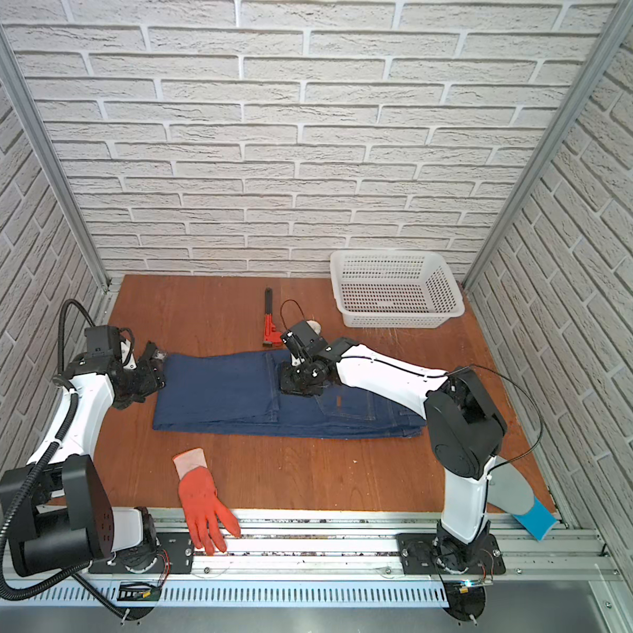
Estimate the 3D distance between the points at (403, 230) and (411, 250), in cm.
8.3
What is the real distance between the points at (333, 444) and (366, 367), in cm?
35.8
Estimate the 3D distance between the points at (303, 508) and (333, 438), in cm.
17.5
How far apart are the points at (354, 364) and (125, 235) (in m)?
0.837
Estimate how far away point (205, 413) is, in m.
0.933
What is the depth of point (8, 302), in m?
0.808
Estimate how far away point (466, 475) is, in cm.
52.7
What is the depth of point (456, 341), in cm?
111.1
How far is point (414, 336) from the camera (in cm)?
112.0
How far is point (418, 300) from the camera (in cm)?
120.8
